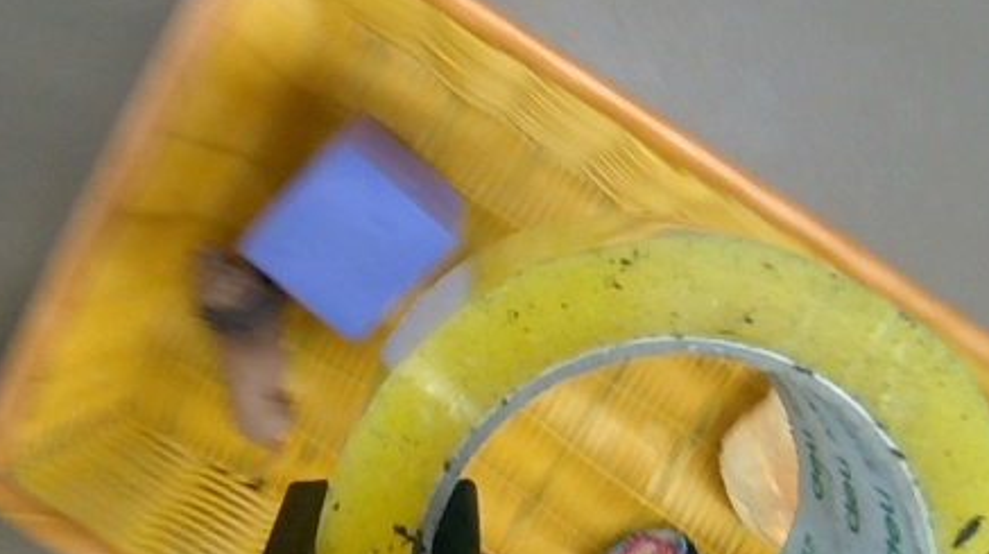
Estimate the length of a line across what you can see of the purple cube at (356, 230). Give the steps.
Physical size ≈ 7.5 cm
Endpoints: (297, 299), (419, 160)
Apparent size = √((419 - 297)² + (299 - 160)²) = 185 px
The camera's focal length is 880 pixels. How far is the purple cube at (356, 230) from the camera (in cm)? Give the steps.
Distance = focal length · physical size / apparent size = 880 · 7.5 / 185 = 35.7 cm
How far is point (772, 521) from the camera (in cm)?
35.4
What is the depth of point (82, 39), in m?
0.368
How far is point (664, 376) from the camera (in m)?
0.376
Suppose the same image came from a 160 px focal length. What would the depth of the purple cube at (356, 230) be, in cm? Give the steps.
Distance = focal length · physical size / apparent size = 160 · 7.5 / 185 = 6.5 cm
